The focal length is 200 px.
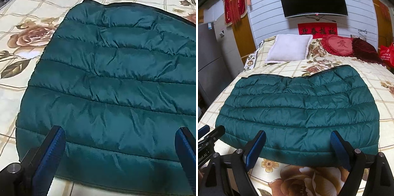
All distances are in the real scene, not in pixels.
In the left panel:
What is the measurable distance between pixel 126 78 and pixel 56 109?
0.08 meters

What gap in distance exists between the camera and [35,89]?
20.6 centimetres

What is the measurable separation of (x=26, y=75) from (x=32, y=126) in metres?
0.19

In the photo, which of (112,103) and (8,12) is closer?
(112,103)

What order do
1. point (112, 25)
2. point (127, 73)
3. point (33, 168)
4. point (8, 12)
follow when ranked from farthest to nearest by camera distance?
point (8, 12) → point (112, 25) → point (127, 73) → point (33, 168)

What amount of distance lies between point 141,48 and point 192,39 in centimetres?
8.0

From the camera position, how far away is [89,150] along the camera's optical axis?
172mm

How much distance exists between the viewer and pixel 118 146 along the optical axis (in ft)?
0.54

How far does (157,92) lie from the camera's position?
0.18 metres

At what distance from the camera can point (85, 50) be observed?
234mm

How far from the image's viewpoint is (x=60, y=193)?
0.20m

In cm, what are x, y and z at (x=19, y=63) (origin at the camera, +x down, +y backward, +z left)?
(-6.9, -38.0, 16.5)

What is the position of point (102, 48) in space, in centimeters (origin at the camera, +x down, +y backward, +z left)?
(-6.0, -23.3, -0.5)

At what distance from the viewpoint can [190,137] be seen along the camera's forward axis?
0.10 meters

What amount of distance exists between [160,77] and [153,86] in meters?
0.02

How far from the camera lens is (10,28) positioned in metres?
0.50

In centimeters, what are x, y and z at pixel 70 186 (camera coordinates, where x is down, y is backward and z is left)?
(10.2, -20.9, 3.4)

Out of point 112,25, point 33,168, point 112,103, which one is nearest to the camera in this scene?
point 33,168

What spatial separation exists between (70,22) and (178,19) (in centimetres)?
16.2

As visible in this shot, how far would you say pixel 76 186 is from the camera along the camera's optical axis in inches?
8.22

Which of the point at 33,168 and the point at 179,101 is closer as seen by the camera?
the point at 33,168

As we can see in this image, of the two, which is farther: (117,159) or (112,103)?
(112,103)

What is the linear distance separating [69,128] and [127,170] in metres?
0.06
